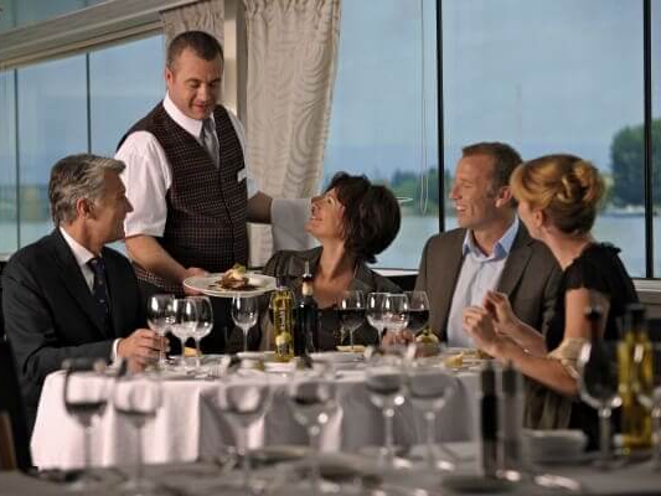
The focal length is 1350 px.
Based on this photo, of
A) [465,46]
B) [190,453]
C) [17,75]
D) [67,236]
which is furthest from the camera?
[17,75]

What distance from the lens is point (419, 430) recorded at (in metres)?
3.76

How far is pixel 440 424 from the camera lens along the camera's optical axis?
395 cm

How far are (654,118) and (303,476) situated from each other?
5.11 meters

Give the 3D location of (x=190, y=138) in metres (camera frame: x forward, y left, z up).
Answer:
(5.75, 0.60, 0.47)

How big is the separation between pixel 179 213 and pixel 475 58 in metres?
3.42

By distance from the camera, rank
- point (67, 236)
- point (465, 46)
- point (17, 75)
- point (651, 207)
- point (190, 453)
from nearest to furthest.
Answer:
1. point (190, 453)
2. point (67, 236)
3. point (651, 207)
4. point (465, 46)
5. point (17, 75)

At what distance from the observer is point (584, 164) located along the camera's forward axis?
12.4 feet

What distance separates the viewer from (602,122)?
809 centimetres

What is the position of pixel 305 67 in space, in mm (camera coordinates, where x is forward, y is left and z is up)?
(8843, 162, 1179)

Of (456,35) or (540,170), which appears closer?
(540,170)

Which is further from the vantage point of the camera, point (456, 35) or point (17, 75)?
point (17, 75)

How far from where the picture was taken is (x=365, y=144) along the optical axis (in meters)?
9.38

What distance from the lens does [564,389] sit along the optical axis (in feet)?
11.7

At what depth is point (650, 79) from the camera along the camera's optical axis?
6.99 meters

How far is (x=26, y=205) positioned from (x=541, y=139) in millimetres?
7263

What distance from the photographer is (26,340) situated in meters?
4.37

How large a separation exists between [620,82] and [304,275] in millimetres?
3554

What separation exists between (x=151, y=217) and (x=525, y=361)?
2.42 meters

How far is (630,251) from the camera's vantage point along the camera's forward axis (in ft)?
24.6

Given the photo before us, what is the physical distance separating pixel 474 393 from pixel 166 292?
77.7 inches

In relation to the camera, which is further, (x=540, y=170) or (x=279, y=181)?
(x=279, y=181)

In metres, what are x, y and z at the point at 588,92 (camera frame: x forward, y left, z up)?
(8.08, -1.54, 0.93)
